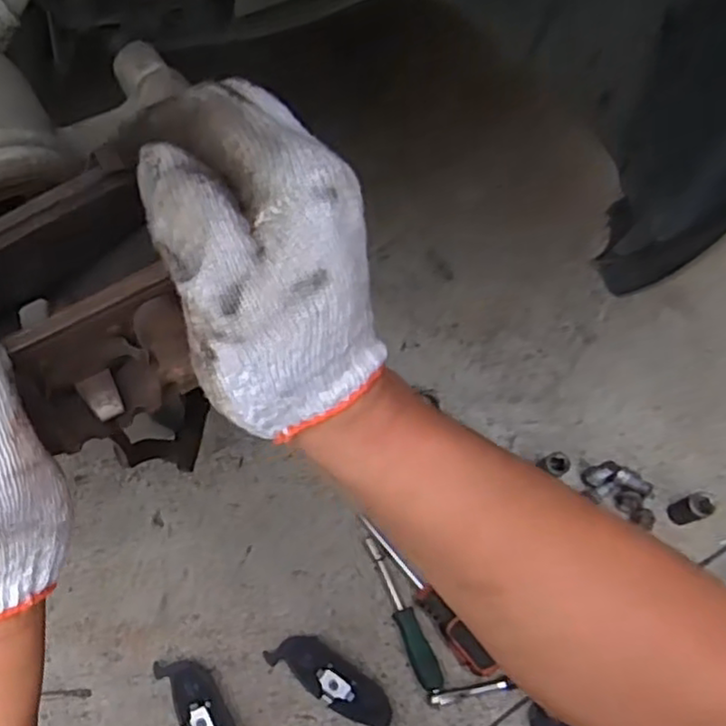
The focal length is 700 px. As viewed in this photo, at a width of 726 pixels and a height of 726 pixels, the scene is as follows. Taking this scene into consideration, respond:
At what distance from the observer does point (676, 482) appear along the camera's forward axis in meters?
0.840

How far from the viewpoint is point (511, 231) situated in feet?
3.169

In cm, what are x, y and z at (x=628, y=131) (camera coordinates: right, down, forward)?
(15.8, -13.6, 54.0)

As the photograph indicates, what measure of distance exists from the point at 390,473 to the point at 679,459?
0.666m

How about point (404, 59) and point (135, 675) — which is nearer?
point (135, 675)

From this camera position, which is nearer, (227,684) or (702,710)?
(702,710)

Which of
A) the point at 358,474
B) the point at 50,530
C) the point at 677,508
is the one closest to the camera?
the point at 50,530

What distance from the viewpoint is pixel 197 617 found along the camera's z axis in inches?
26.11

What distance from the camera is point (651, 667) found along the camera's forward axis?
30.4 centimetres

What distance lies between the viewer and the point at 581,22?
1.775ft

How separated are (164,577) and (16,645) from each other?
1.561 feet

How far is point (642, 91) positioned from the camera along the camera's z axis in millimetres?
522

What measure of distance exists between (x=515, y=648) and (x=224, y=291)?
0.689 ft

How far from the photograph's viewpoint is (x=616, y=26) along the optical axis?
52.2cm

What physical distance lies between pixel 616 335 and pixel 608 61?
0.431m

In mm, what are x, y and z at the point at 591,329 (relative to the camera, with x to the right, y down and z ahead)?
(247, -21, 917)

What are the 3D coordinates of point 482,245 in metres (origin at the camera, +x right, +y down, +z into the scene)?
(0.128, -0.125, 0.956)

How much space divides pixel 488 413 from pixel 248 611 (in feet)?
1.149

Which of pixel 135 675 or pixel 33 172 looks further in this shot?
pixel 135 675

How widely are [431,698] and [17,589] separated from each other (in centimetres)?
55.2

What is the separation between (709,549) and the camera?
81.8 centimetres

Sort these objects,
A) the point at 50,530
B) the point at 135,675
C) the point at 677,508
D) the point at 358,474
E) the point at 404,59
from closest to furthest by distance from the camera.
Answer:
1. the point at 50,530
2. the point at 358,474
3. the point at 135,675
4. the point at 677,508
5. the point at 404,59

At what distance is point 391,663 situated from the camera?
685mm
